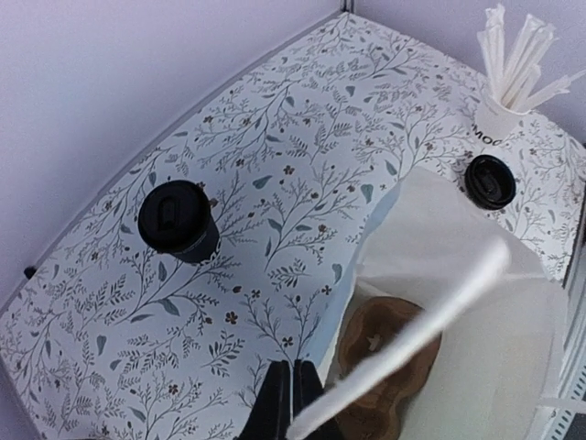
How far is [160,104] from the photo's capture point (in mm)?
516

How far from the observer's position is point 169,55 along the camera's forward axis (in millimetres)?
464

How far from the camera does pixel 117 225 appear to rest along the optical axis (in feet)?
1.511

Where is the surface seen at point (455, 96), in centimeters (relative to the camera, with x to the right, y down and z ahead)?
(33.4, -24.0, 54.0)

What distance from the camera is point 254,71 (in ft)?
1.964

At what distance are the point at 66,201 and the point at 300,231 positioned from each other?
1.364 ft

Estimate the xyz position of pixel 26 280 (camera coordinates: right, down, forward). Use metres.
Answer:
(-0.493, 0.121, 0.429)

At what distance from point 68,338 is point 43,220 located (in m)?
0.211

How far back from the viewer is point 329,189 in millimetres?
462

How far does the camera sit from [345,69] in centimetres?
58.6

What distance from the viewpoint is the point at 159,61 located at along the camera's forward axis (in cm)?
45.7

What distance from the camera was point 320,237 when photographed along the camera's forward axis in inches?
16.90

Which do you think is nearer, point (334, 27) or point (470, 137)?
point (470, 137)

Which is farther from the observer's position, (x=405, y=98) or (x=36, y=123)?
(x=405, y=98)

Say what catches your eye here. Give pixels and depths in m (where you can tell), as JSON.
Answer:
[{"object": "lidded cup", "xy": [174, 218], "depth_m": 0.323}, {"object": "brown carrier", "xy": [380, 335]}]

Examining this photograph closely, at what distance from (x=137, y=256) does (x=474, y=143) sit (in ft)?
1.961

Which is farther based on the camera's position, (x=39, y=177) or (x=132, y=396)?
(x=39, y=177)

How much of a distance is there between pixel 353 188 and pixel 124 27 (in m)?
0.432
